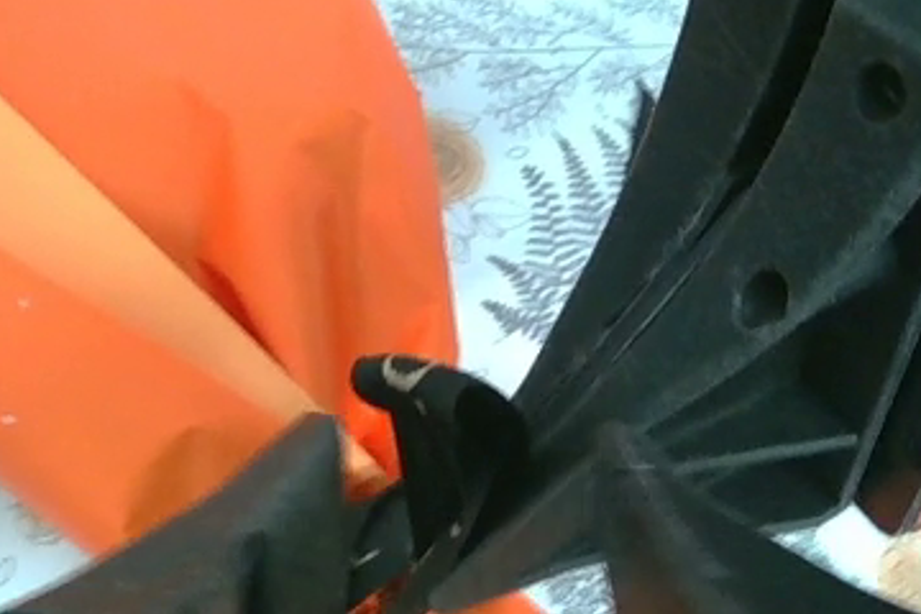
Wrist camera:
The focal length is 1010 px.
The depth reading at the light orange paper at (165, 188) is 28 cm.
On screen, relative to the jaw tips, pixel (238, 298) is higher.
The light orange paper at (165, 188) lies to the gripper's left.
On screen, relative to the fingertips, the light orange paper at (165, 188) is higher.
